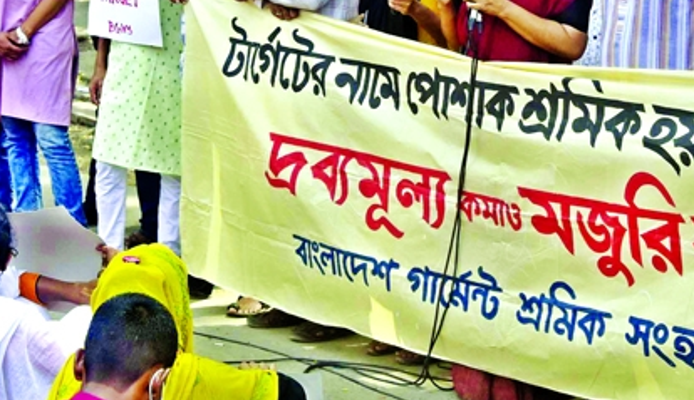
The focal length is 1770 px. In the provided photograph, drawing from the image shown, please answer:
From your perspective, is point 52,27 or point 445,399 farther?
point 52,27

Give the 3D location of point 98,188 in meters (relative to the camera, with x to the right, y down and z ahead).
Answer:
(-1.08, -0.05, 7.65)

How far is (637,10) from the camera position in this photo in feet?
18.9

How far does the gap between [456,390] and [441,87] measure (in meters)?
1.06

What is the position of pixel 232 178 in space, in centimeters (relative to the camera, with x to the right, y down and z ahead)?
(-46, -9, 710)

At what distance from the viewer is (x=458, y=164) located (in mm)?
6154

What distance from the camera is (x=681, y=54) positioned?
226 inches

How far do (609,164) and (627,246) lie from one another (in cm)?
27

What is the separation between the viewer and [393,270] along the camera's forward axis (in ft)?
21.1

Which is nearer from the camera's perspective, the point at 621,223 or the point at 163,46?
the point at 621,223

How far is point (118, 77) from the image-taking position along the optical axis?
763 centimetres

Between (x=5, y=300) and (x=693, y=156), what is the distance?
2120 mm

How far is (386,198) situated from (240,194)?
2.82 feet

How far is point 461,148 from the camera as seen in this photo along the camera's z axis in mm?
6144

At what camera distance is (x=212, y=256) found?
7269 millimetres

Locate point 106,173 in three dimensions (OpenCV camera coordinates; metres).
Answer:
(-1.04, -0.12, 7.63)

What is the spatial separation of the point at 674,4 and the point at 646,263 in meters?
0.84

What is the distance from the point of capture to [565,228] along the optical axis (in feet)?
19.2

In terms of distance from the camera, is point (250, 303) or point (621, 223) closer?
point (621, 223)

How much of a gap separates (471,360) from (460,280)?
280mm

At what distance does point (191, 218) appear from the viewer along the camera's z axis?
7363 millimetres
